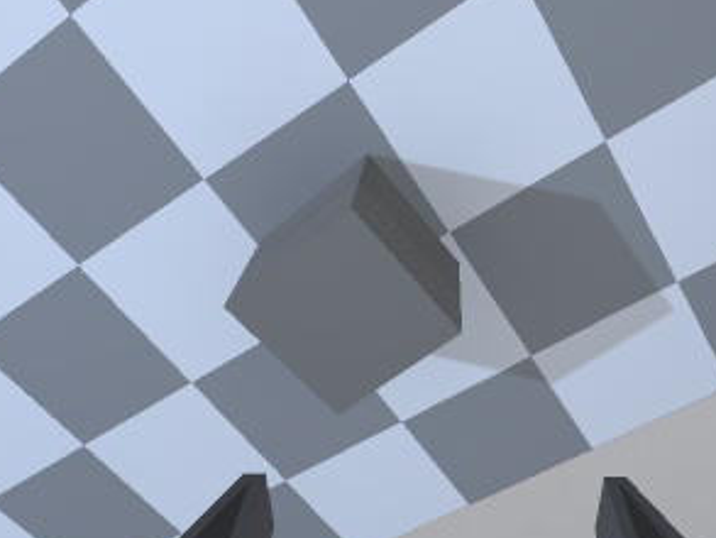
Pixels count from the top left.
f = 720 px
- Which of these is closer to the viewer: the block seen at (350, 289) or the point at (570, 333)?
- The block seen at (350, 289)
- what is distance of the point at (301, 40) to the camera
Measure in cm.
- 15.9cm
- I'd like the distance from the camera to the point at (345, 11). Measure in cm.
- 15.5cm
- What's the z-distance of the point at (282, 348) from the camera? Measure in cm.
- 15.1cm
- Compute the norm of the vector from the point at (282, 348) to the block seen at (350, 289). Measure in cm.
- 2.0cm
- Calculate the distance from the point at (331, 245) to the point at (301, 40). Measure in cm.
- 4.7cm
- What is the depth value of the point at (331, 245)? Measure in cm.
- 14.0cm
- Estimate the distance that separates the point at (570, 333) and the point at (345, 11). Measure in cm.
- 9.3cm
